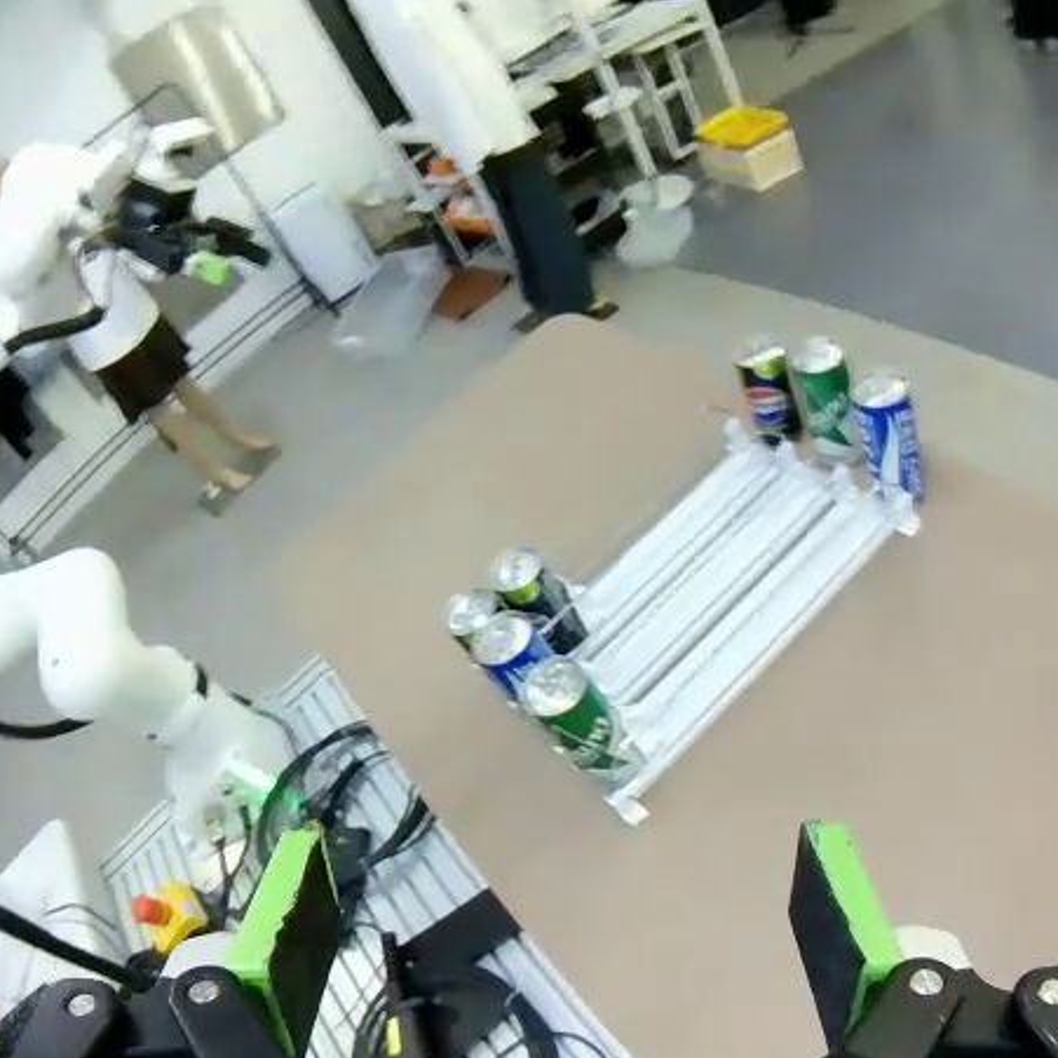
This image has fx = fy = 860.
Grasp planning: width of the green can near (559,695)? ~1.8 inches
